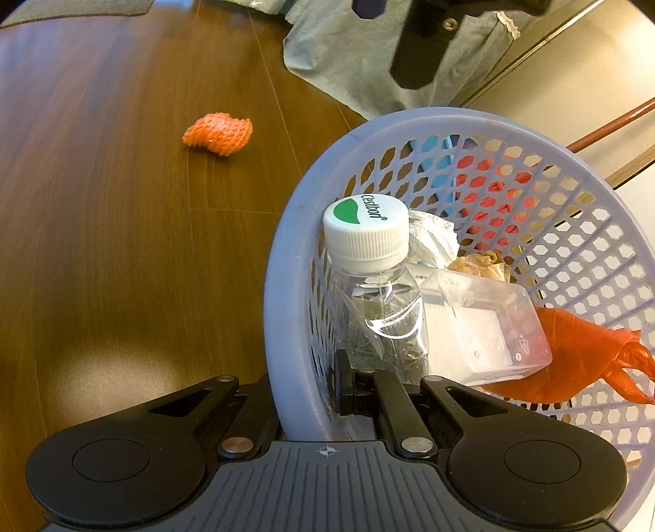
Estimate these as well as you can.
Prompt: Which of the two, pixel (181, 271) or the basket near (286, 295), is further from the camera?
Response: Looks like pixel (181, 271).

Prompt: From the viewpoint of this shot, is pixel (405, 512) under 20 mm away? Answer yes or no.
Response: no

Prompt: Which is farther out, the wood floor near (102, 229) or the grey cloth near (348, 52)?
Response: I'd go with the grey cloth.

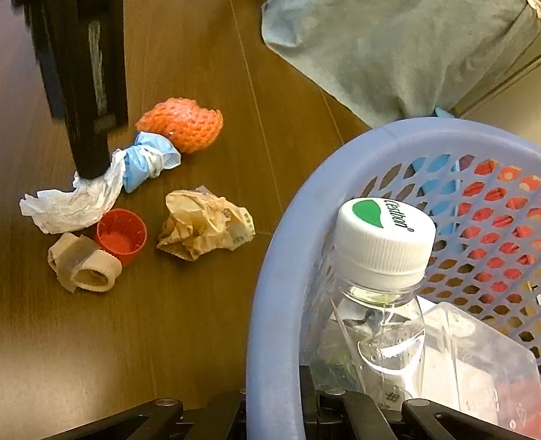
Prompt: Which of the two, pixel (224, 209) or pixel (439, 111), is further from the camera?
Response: Looks like pixel (439, 111).

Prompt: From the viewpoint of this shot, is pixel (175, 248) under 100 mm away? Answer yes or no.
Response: no

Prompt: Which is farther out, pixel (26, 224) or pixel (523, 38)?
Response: I'd go with pixel (523, 38).

